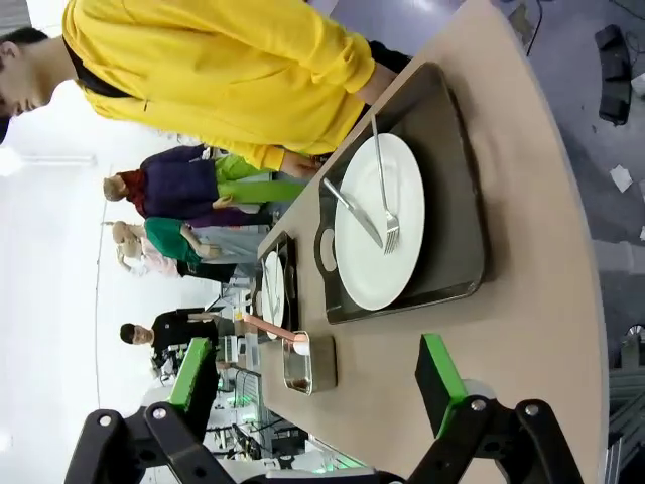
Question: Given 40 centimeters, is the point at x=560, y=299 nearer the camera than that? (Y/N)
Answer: Y

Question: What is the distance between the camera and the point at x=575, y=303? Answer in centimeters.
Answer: 25.4 centimeters

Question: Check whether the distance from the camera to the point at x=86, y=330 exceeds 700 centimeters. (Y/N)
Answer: N

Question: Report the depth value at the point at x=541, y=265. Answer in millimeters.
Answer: 292 millimeters

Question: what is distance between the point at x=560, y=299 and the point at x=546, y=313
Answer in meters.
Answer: 0.020 meters

